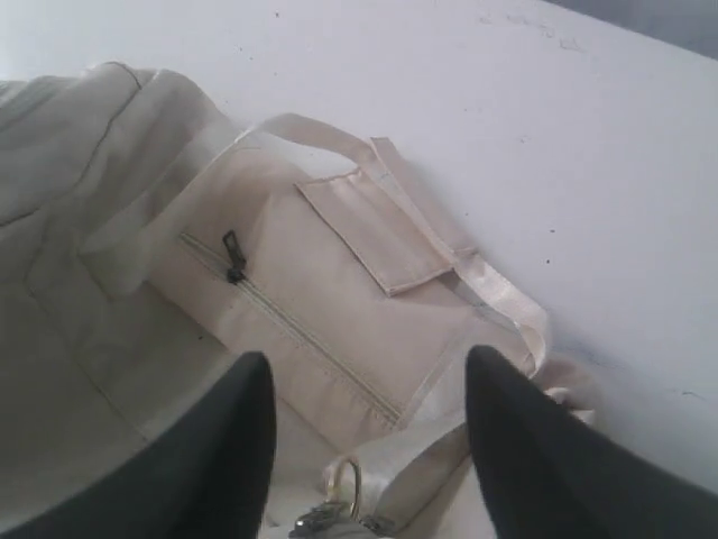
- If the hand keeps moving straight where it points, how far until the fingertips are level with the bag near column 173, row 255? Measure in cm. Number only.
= 22.7
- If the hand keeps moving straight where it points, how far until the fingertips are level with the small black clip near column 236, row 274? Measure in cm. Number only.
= 21.7
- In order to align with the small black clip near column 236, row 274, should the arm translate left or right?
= left
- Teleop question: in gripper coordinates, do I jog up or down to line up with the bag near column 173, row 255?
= down
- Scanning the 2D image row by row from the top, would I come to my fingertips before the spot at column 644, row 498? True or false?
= True.
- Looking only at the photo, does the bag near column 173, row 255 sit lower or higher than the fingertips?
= Higher.
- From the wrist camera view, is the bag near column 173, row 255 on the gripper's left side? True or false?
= True.
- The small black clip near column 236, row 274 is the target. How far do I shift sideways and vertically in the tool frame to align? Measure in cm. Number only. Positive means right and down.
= [-7.5, 6.5]
